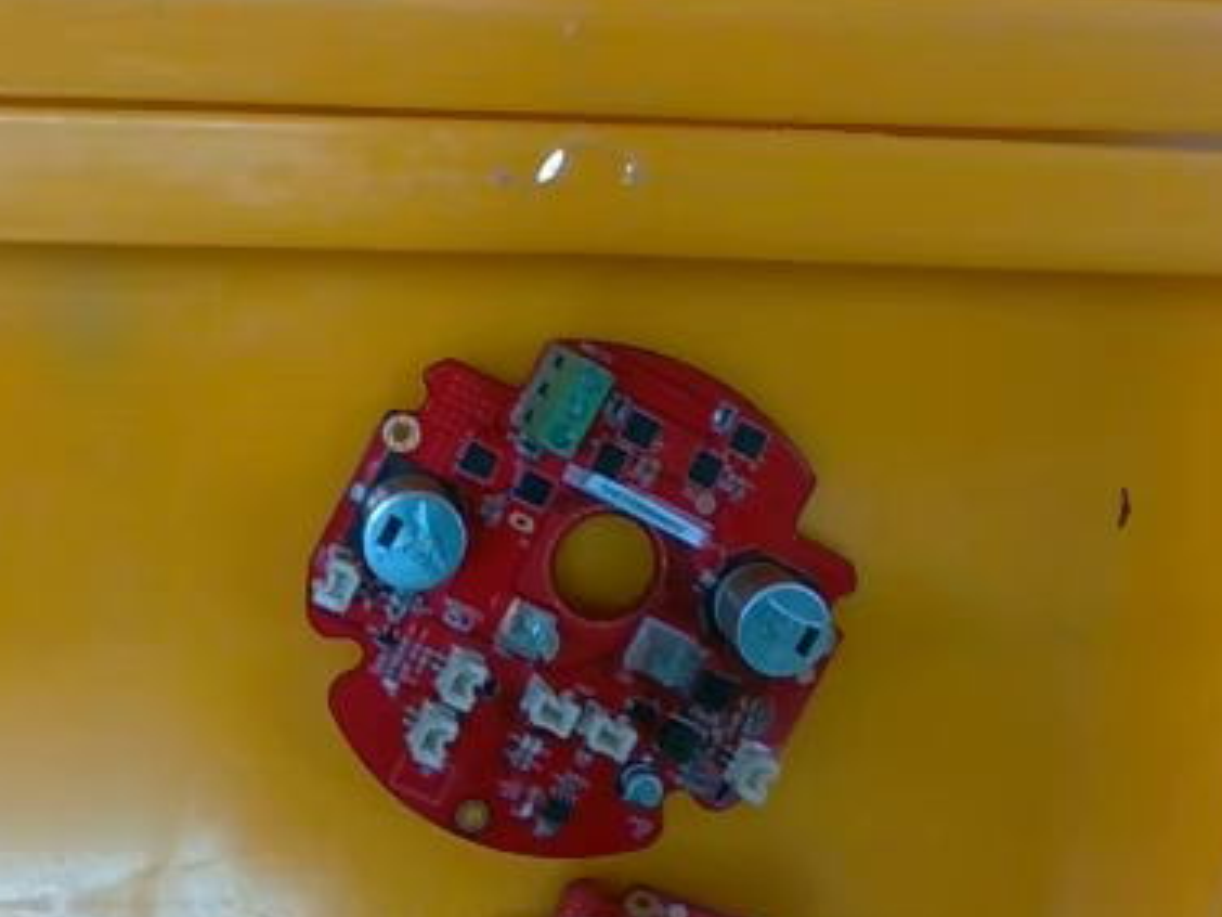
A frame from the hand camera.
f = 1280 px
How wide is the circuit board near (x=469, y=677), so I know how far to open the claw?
91 mm.
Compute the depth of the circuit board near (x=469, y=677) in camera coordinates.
214 mm.
